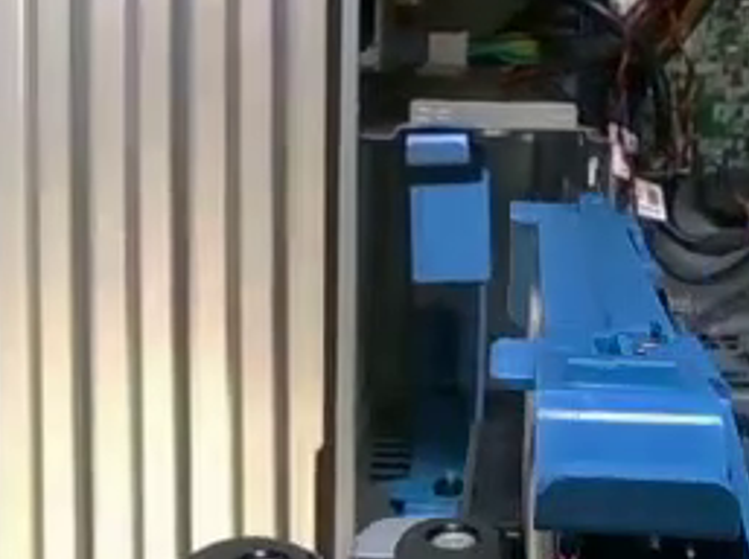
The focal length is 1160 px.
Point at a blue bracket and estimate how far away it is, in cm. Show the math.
Position in the image: (636, 446)
Opposite edges: (533, 501), (746, 467)
Size in pixels = sqrt((746 - 533)^2 + (501 - 467)^2) = 216 px
Actual size: about 2.1 cm
Depth = focal length * actual size / size in pixels = 1160 * 2.1 / 216 = 11.3 cm
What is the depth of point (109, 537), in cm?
46.4
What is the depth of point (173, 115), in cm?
46.3
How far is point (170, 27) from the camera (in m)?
0.463
